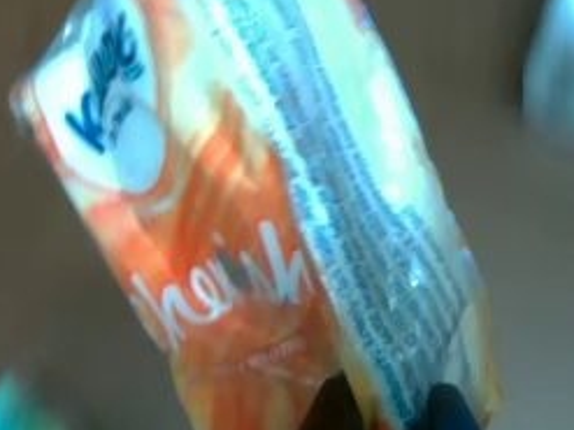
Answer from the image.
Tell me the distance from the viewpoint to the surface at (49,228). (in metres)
about 0.298 metres
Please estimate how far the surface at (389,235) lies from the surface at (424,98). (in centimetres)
about 21.4 centimetres
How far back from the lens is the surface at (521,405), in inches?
about 10.2 inches
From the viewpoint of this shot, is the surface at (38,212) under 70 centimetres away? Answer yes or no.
yes
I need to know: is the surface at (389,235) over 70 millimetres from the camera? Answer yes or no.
yes
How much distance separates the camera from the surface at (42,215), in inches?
about 11.8 inches
